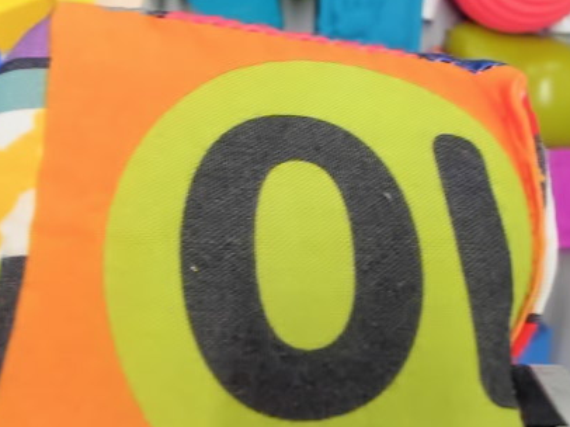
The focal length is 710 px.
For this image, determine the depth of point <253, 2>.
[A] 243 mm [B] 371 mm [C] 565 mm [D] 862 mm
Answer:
[B]
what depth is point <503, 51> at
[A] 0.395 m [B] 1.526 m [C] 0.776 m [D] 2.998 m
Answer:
[A]
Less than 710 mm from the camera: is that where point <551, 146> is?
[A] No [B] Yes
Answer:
[B]
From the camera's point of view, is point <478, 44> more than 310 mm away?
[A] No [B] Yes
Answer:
[B]
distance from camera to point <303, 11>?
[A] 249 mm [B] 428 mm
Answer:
[B]
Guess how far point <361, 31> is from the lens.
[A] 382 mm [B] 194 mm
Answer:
[A]
